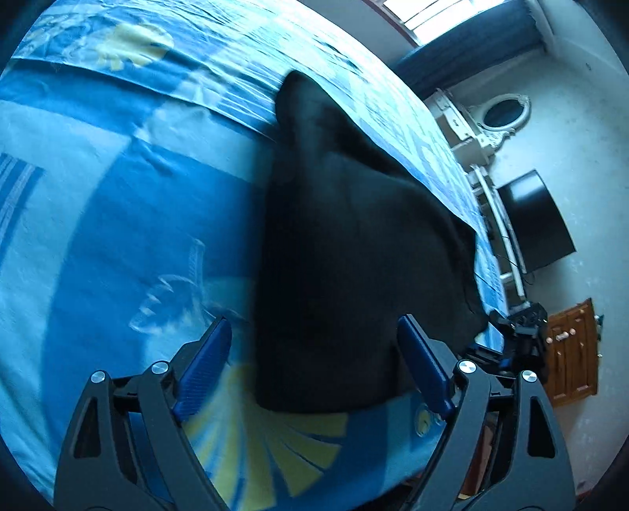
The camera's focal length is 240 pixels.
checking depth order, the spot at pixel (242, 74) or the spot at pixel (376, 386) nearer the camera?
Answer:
The spot at pixel (376, 386)
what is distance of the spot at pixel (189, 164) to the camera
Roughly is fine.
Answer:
13 cm
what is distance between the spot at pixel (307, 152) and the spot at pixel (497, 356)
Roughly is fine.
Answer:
37 cm
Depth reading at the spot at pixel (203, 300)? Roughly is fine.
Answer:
11 cm
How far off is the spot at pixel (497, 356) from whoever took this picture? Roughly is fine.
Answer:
26 cm
